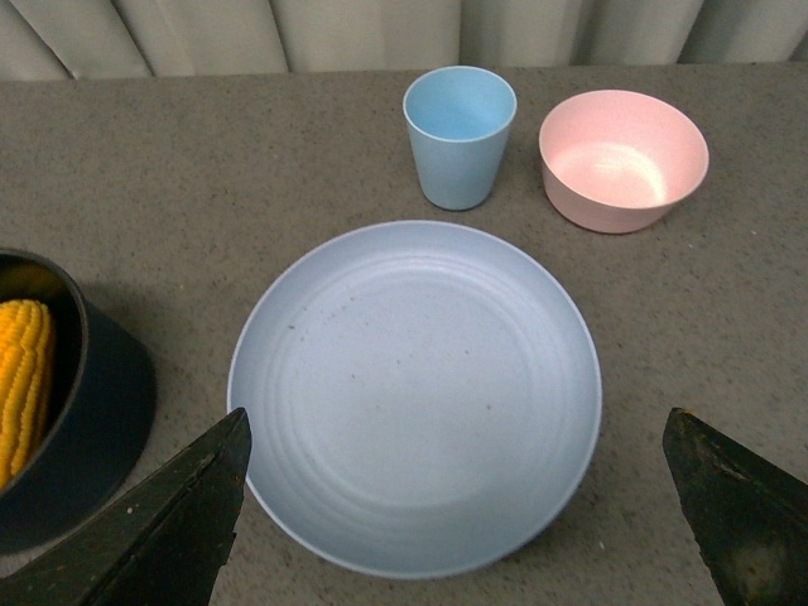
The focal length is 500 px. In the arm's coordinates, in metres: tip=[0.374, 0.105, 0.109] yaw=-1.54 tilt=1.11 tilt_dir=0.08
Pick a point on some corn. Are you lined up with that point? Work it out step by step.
Corn: pixel (27, 325)
Going straight down, the gripper lands at: (452, 554)
Gap right in the image ≈ -0.269 m
Gap up in the image ≈ 0.128 m
Image right, in the arm's axes = (cos(yaw), sin(yaw)) = (cos(-1.54), sin(-1.54)) = (0.031, -1.000)
Image up, in the arm's axes = (-sin(yaw), cos(yaw)) = (1.000, 0.031)
Move = gap right × image right + gap up × image up = -0.269 × (0.031, -1.000) + 0.128 × (1.000, 0.031) = (0.120, 0.273) m
New position = tip + move = (0.374, 0.105) + (0.120, 0.273) = (0.494, 0.378) m
Length of the move = √(0.120² + 0.273²) = 0.298 m
Lined up (within 0.02 m)? 0.298 ≥ 0.02, so no
